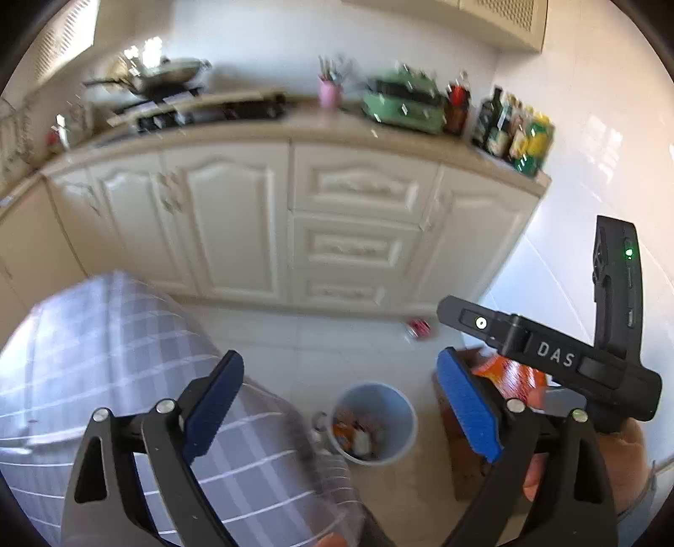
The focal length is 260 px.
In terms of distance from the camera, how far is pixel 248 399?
203mm

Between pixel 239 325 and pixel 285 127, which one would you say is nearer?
pixel 285 127

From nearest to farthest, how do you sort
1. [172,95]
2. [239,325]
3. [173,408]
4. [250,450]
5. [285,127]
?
[173,408] → [250,450] → [285,127] → [172,95] → [239,325]

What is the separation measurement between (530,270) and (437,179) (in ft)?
1.556

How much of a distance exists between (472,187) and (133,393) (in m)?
0.866

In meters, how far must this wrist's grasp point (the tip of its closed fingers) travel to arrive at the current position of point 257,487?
0.140

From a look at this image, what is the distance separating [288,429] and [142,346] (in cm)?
17.6

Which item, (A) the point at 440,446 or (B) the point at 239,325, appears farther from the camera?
(B) the point at 239,325

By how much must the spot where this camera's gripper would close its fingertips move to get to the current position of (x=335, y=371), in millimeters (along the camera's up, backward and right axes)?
(-318, -850, -11)

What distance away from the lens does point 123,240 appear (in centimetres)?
79.0

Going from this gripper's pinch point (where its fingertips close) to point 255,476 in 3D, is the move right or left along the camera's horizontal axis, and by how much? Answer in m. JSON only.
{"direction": "left", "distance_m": 0.064}

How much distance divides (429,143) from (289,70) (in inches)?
29.11

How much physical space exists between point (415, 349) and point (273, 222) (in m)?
0.796

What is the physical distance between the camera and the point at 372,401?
762 millimetres

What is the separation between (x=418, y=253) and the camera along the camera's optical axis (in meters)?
0.861

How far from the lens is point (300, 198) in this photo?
71.3cm

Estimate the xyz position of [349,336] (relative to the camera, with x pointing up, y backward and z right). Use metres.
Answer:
(-0.237, -1.100, 0.044)

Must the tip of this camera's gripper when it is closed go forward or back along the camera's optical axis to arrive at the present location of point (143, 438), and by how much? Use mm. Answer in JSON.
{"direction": "back", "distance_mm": 82}

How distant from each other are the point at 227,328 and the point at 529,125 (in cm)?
141.0

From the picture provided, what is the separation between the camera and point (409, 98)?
1.929ft

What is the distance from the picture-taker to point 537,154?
23.41 inches

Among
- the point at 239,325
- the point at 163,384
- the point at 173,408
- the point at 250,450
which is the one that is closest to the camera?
the point at 173,408

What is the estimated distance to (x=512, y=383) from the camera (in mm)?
657

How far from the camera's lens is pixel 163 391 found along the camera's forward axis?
185 millimetres

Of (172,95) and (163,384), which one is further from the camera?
(172,95)

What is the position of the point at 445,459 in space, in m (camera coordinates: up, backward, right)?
(-0.672, -0.751, 0.403)

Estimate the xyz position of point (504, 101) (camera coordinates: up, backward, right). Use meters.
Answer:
(0.635, -0.604, 0.581)
